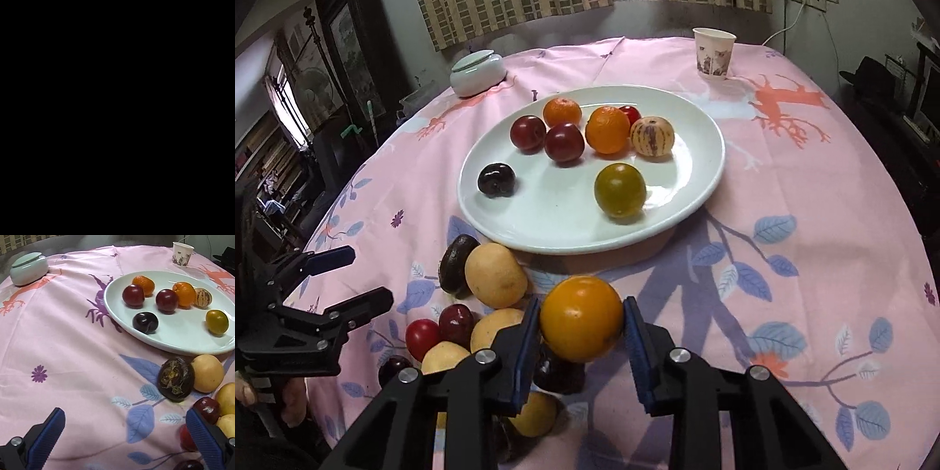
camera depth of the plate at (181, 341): 21.5 centimetres.
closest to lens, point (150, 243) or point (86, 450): Point (86, 450).
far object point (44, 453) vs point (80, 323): Point (80, 323).
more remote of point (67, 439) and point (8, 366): Point (8, 366).
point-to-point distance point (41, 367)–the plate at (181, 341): 20.1 centimetres.
